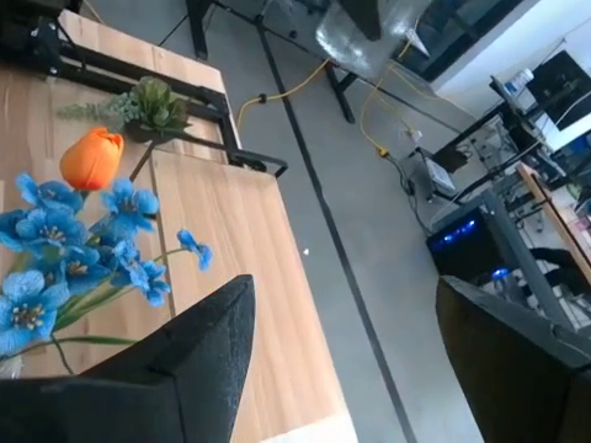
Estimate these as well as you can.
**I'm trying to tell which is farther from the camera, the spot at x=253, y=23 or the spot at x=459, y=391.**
The spot at x=253, y=23

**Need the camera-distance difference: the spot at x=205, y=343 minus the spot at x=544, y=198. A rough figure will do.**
-259 cm

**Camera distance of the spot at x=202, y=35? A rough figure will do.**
258 cm

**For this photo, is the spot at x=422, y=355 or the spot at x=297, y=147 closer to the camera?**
The spot at x=422, y=355

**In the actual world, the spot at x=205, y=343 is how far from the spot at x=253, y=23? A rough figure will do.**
358 cm

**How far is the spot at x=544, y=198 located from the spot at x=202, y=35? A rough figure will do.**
255 cm

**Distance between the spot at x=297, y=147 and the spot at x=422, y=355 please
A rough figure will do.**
153 cm

